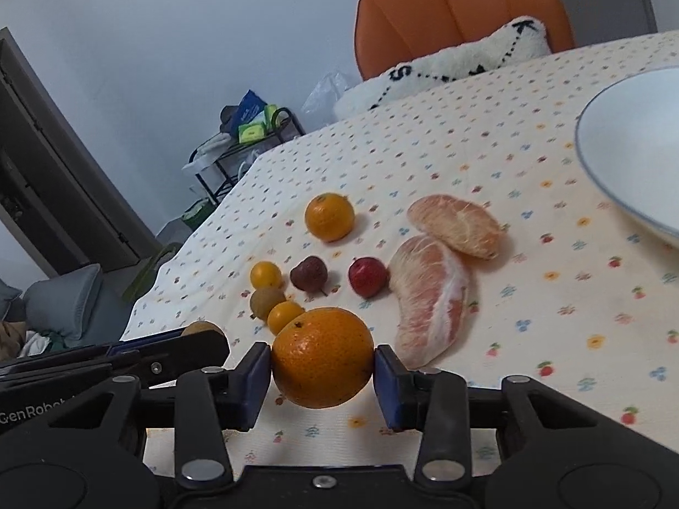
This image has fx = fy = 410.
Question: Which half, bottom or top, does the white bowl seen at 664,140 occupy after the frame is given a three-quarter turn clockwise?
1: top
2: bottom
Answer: 1

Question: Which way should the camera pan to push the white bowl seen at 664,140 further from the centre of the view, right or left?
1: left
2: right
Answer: 1

